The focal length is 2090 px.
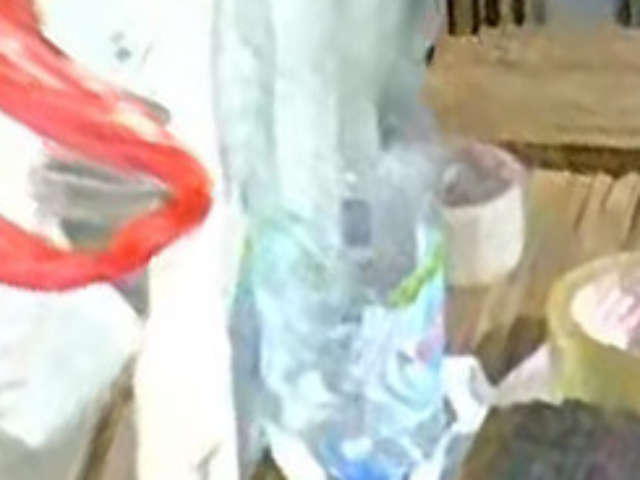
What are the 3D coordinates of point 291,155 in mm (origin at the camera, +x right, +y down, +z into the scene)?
(-13, -38, 935)

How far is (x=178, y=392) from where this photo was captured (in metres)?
0.888

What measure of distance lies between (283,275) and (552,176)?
0.338m

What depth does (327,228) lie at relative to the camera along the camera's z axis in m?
0.964

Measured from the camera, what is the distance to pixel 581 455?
96.0 centimetres

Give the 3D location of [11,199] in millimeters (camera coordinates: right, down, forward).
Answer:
(-64, -9, 437)

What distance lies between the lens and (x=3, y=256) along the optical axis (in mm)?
364

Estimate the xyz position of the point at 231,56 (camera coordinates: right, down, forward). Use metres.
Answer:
(-0.037, -0.077, 0.871)

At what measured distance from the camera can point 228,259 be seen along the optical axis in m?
0.908

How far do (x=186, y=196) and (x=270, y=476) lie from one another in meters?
0.601

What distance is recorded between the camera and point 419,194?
0.986m

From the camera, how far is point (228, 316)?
35.82 inches

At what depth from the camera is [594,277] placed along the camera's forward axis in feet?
3.466

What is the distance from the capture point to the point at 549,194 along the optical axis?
1.246 meters

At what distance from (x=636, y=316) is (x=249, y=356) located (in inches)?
8.93
